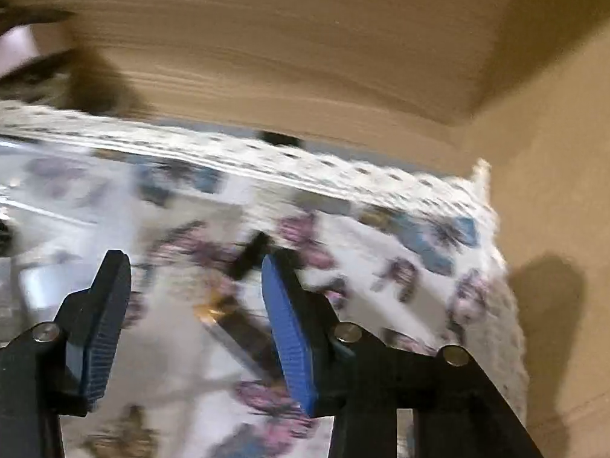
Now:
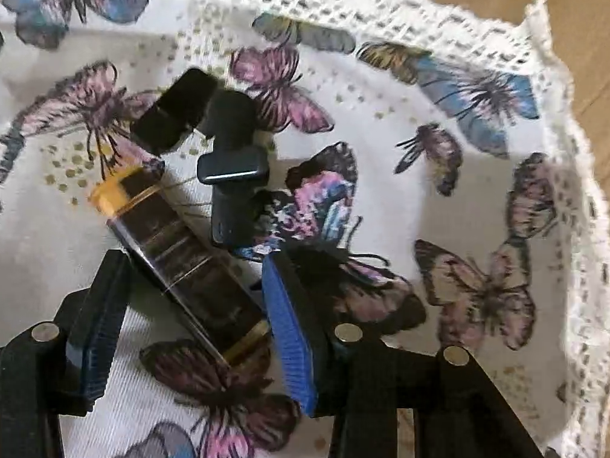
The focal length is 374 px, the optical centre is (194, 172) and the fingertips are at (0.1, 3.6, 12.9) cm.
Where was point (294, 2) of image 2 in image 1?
[317, 181]
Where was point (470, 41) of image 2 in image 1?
[434, 198]
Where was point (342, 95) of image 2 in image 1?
[344, 245]
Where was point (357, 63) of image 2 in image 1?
[355, 222]
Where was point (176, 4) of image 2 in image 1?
[242, 182]
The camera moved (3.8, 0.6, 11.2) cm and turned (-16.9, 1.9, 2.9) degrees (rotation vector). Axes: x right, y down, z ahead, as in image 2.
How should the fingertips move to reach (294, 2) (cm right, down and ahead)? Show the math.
Same point in image 1: (317, 181)
Lens distortion: too large to triangulate
Depth by eye ≈ 18.1 cm
Right of the camera ≈ 5.4 cm
Down from the camera ≈ -9.1 cm
From the fingertips = (right, down, depth) - fingertips = (5.4, -9.1, 18.1) - (0.1, 3.6, 12.9) = (5.3, -12.7, 5.2) cm
Would closing now pinch that exact spot? no
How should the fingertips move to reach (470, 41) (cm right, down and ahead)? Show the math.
Same point in image 1: (434, 198)
Lens distortion: too large to triangulate
Depth by eye ≈ 16.3 cm
Right of the camera ≈ 16.1 cm
Down from the camera ≈ -7.6 cm
From the fingertips = (right, down, depth) - fingertips = (16.1, -7.6, 16.3) - (0.1, 3.6, 12.9) = (16.0, -11.2, 3.4) cm
Would closing now pinch that exact spot? no
